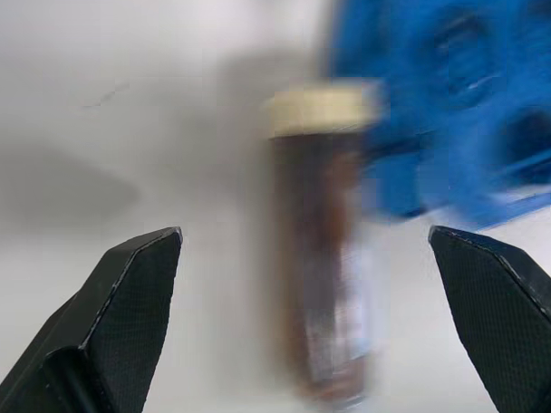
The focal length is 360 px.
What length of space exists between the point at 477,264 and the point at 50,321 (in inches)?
3.35

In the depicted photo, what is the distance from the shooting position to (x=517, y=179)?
0.11m

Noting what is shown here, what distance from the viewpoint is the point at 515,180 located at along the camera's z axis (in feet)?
0.35

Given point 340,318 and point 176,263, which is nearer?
point 176,263

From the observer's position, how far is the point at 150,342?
0.08 m

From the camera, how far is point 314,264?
0.397ft

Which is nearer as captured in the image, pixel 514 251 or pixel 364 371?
pixel 514 251

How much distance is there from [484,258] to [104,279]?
0.253 ft

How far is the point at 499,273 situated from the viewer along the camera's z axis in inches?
2.78

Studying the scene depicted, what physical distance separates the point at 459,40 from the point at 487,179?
0.132 feet

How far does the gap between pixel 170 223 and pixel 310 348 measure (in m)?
0.07

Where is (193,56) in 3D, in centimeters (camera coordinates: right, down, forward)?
(-2.6, -4.8, 11.6)

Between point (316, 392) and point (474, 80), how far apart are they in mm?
116

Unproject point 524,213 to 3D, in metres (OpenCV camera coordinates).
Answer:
(0.075, 0.002, 0.108)

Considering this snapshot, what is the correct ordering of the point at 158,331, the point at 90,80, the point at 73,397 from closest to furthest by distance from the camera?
the point at 73,397 < the point at 158,331 < the point at 90,80

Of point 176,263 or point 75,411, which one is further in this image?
point 176,263

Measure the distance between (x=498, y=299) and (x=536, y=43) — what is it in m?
0.08

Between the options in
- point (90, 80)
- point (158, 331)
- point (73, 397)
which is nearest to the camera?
point (73, 397)

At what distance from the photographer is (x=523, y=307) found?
6.4 cm

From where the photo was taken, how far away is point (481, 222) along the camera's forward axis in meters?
0.11

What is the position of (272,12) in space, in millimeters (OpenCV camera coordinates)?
(-1, -65, 119)

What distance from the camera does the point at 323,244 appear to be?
0.389ft

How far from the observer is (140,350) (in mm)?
73
